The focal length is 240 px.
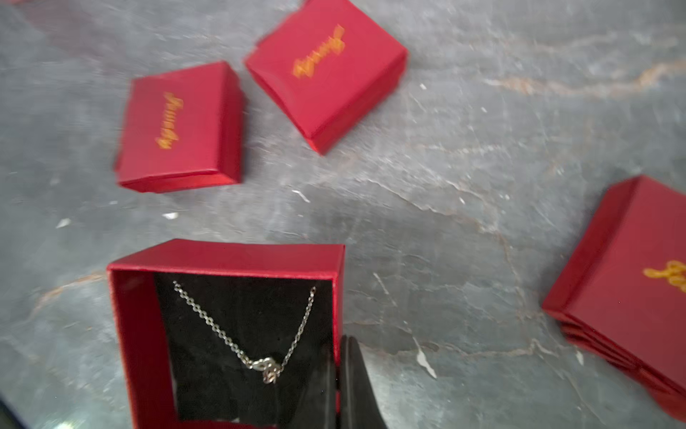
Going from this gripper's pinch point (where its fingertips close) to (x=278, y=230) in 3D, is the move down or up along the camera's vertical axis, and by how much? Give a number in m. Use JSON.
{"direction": "up", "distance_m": 0.039}

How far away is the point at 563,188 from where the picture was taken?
0.155m

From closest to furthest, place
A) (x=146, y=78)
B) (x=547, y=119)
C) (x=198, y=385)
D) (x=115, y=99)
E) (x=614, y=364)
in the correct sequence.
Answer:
(x=198, y=385)
(x=614, y=364)
(x=547, y=119)
(x=146, y=78)
(x=115, y=99)

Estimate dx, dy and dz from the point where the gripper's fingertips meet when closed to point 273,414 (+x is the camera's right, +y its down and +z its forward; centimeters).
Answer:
(-2.7, 2.9, 0.6)

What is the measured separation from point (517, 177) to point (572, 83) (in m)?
0.076

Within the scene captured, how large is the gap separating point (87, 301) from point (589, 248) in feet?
1.197

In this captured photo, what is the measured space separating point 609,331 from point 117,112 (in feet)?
1.333

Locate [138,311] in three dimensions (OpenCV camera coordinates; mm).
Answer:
(-75, 35, 90)

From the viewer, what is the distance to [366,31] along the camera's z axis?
161 millimetres

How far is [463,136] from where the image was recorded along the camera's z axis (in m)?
0.173

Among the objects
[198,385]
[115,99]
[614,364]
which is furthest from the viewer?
[115,99]

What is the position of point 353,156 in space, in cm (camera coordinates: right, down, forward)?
(1.3, -4.1, 18.5)

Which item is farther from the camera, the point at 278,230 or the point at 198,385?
the point at 278,230

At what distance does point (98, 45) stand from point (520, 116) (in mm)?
423

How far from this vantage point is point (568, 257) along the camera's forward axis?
0.481 ft

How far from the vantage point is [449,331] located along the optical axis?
0.494 feet

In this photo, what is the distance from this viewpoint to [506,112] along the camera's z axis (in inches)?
6.72

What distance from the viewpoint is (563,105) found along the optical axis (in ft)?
0.541

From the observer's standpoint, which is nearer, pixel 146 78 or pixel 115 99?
pixel 146 78

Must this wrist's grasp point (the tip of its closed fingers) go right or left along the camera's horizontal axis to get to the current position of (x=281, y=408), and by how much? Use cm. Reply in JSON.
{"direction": "left", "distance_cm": 2.4}

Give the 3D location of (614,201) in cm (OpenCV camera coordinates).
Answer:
(16.0, -0.7, 13.7)

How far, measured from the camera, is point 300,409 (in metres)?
0.062

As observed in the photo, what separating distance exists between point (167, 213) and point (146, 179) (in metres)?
0.041

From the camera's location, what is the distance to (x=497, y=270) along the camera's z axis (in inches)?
6.00

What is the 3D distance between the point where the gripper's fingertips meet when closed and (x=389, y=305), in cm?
7.4

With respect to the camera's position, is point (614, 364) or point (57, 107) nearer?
point (614, 364)

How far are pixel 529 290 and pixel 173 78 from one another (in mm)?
287
